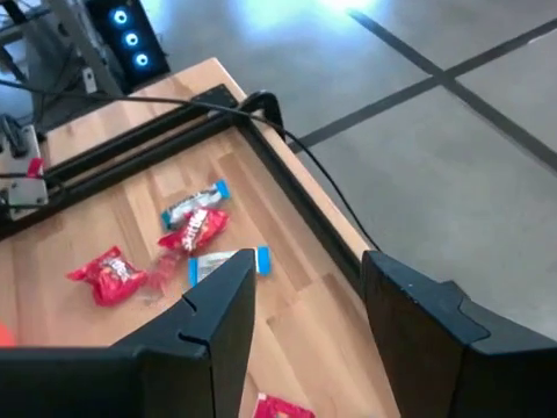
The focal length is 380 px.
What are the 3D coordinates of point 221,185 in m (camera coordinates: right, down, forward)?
(-0.074, -0.031, 0.488)

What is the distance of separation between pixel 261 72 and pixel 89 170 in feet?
5.443

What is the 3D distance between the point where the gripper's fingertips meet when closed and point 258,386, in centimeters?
29.6

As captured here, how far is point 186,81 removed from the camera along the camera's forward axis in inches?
25.59

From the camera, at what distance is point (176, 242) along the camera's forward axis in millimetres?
439

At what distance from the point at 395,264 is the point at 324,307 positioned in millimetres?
314

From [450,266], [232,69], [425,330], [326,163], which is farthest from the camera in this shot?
[232,69]

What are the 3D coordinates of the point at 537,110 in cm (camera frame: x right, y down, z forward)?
(111.9, -42.3, 159.7)

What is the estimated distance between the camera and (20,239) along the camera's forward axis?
1.681 ft

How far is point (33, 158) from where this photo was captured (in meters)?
0.569

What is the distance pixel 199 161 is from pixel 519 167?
139.1 cm

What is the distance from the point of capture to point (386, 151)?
1592mm

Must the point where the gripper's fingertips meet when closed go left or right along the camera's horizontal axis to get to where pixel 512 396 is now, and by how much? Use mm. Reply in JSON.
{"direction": "right", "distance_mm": 20}

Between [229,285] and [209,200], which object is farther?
[209,200]

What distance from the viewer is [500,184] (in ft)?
4.655

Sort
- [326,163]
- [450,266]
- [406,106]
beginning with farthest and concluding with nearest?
[406,106]
[326,163]
[450,266]

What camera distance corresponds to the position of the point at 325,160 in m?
1.613

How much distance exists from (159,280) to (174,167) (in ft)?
0.573

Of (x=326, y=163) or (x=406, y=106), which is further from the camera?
(x=406, y=106)

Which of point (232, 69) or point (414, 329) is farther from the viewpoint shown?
point (232, 69)

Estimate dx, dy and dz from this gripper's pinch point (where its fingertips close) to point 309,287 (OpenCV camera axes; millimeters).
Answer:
(21, 67, 300)

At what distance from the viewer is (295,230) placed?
453 mm

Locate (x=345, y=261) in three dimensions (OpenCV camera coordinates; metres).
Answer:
(0.072, 0.057, 0.408)

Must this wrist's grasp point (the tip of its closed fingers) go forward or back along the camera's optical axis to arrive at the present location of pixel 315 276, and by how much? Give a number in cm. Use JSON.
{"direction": "forward", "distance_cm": 30.6}

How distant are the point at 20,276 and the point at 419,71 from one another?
6.189 feet

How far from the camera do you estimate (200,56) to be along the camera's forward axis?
2239 millimetres
